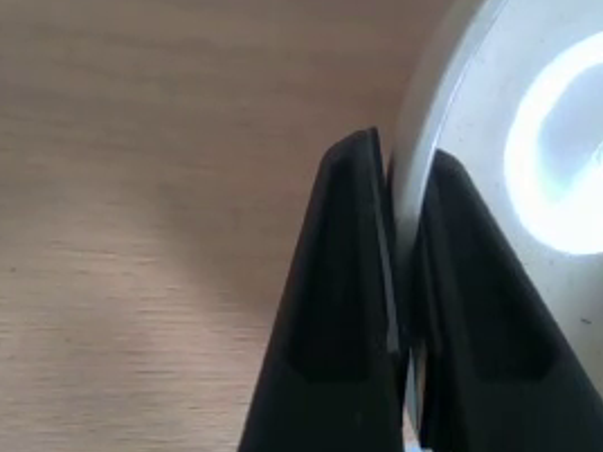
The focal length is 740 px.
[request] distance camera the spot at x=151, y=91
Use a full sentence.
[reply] From the lens, the spot at x=151, y=91 is about 6.0 inches away.
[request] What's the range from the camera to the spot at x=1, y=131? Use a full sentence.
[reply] The photo places the spot at x=1, y=131 at a depth of 5.4 inches.
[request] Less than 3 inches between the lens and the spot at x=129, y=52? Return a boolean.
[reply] false
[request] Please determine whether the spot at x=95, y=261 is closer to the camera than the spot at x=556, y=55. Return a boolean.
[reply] true
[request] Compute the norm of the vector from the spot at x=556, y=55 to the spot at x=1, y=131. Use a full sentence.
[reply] From the spot at x=556, y=55 to the spot at x=1, y=131 it is 4.9 inches.
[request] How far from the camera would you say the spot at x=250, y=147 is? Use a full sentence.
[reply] The camera sees the spot at x=250, y=147 at a depth of 6.3 inches.
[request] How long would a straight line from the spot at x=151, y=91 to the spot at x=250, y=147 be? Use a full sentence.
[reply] The spot at x=151, y=91 and the spot at x=250, y=147 sit about 0.9 inches from each other.
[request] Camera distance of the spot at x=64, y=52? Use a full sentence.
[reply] The z-distance from the camera to the spot at x=64, y=52 is 5.7 inches.
